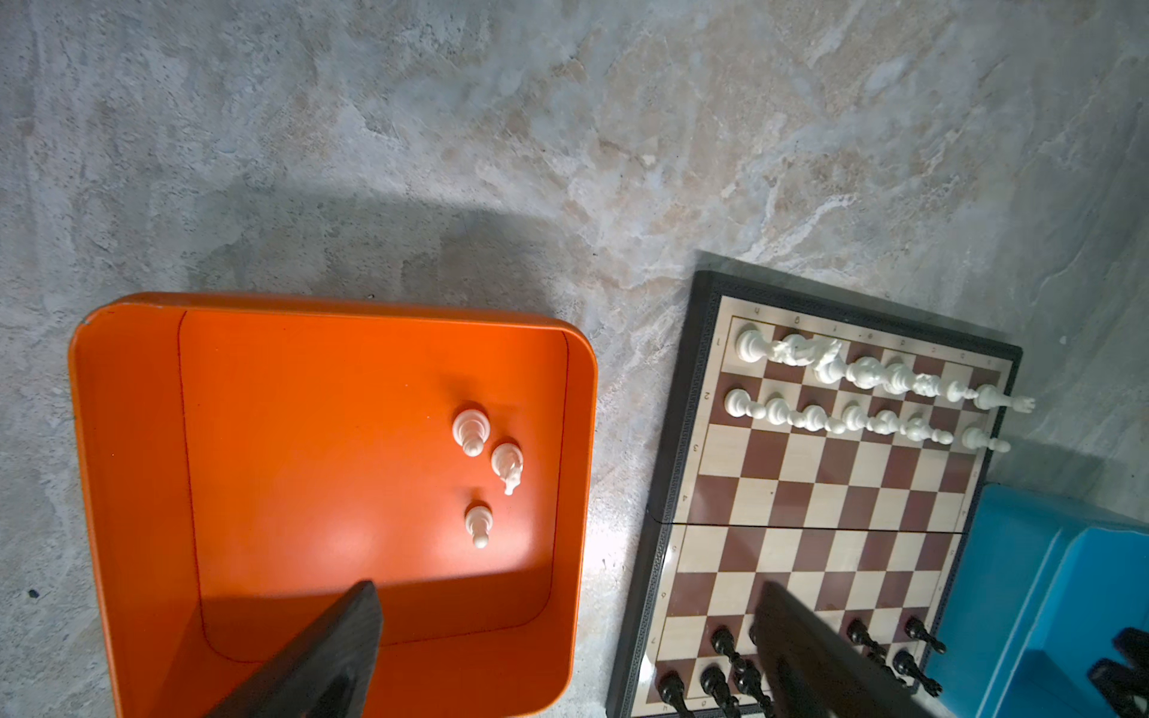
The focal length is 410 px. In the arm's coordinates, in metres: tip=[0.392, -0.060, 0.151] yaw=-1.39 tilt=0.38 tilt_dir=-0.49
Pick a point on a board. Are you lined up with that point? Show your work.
Board: at (696, 447)
Where the gripper would land: (502, 421)
Gap right in the image: about 0.117 m
Gap up in the image: about -0.021 m
Image right, in the arm's axes = (cos(yaw), sin(yaw)) = (cos(-1.39), sin(-1.39)) = (0.180, -0.984)
Image up, in the arm's axes = (-sin(yaw), cos(yaw)) = (0.984, 0.180)
Move = gap right * image right + gap up * image up = 0.117 * (0.180, -0.984) + (-0.021) * (0.984, 0.180) = (0.000, -0.119) m
Goal = tip + move = (0.392, -0.060) + (0.000, -0.119) = (0.392, -0.179) m
Length of the move = sqrt(0.000^2 + (-0.119)^2) = 0.119 m
Lined up (within 0.02 m)? 0.119 >= 0.02, so no
